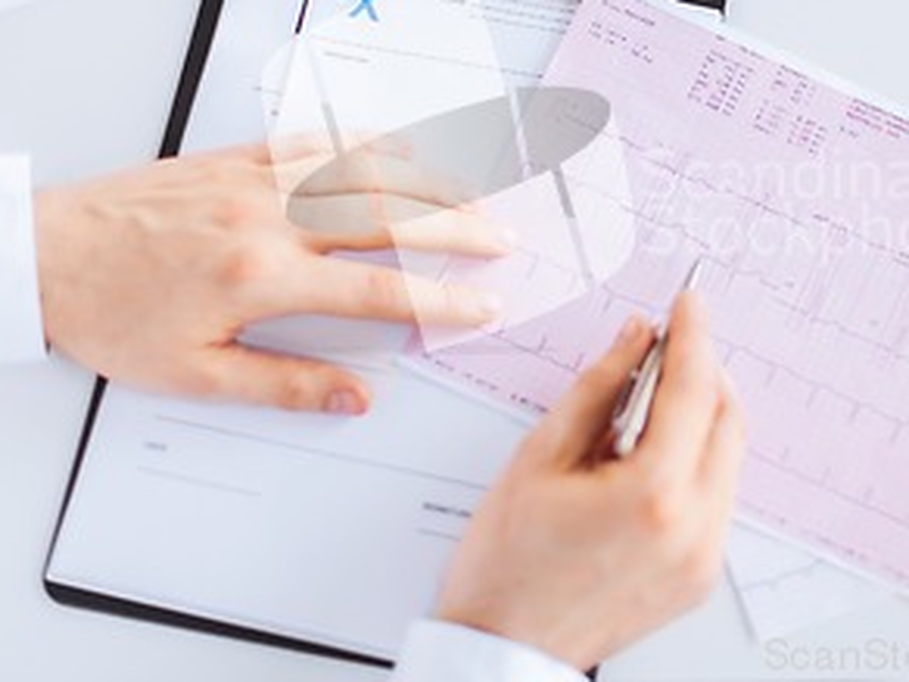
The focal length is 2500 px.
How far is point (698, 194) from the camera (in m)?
1.090
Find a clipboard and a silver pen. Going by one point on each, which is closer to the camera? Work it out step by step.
Clipboard: at (194, 98), depth ≈ 111.6 cm
Silver pen: at (642, 384), depth ≈ 99.4 cm
Comparison: 99.4 < 111.6
Answer: silver pen
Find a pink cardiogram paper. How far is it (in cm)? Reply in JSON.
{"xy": [835, 294], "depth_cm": 107.6}
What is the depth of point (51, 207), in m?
1.086
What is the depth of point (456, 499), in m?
1.052
